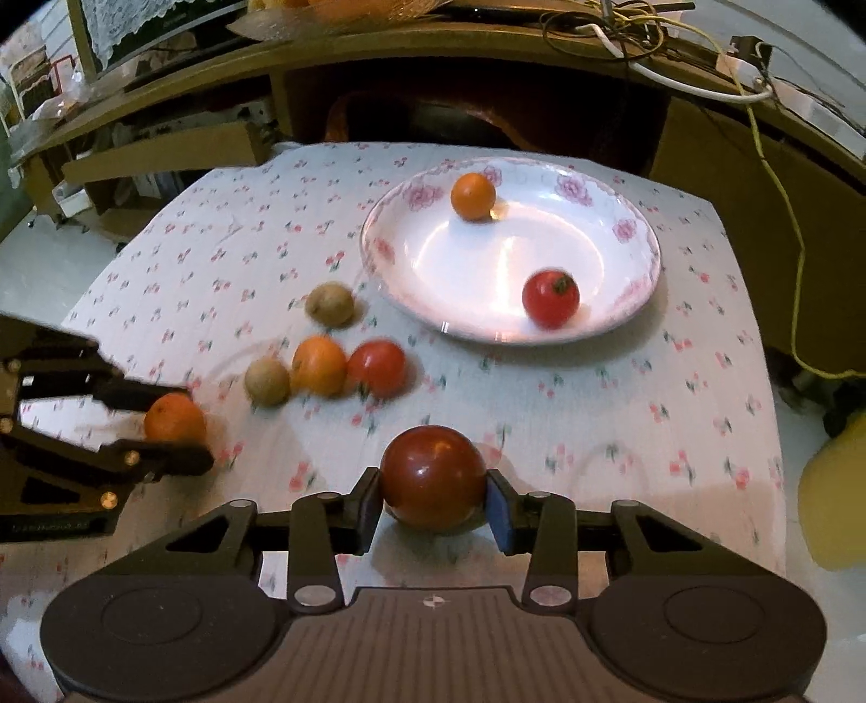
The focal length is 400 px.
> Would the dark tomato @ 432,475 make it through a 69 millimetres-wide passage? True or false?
true
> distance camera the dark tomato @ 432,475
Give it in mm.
I'd say 121 millimetres.
